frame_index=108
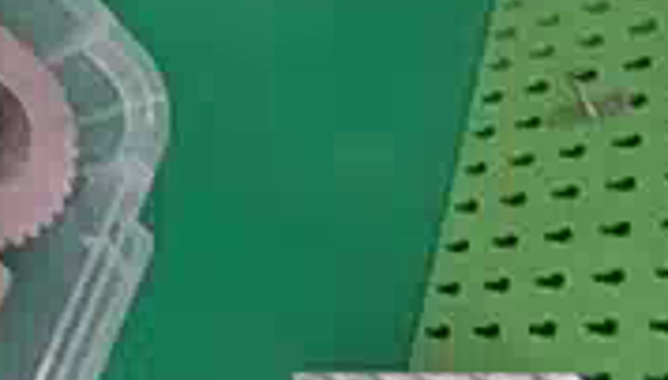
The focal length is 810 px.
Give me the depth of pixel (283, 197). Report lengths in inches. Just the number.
27.1

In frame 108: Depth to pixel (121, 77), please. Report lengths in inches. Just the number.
15.0

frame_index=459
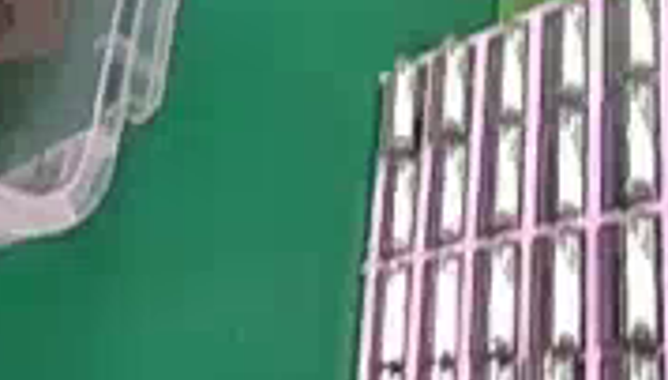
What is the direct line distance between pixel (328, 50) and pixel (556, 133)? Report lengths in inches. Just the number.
7.5

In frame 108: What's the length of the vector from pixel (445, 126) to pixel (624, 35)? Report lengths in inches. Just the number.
7.7

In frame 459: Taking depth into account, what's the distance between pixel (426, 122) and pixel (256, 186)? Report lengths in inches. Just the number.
5.5

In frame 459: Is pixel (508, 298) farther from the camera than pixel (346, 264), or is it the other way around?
pixel (346, 264)

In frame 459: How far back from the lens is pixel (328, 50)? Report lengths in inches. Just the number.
25.9

